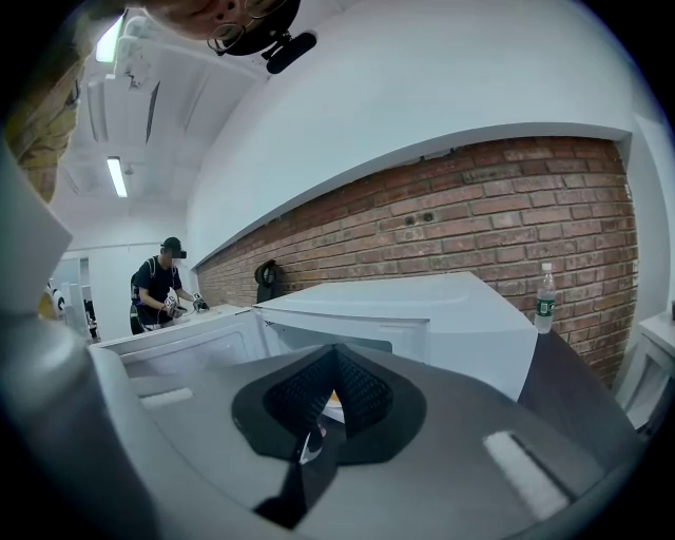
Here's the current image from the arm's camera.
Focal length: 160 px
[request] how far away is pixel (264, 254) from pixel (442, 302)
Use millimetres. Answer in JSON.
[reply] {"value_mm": 1249}
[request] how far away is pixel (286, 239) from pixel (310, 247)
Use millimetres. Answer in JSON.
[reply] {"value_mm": 228}
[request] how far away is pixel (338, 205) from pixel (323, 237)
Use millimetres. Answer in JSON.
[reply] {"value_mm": 188}
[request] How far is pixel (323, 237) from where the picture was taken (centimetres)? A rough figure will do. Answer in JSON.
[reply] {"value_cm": 84}
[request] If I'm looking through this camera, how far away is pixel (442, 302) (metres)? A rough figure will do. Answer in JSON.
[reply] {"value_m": 0.19}
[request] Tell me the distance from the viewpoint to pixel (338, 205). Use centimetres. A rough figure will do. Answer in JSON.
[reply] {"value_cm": 76}
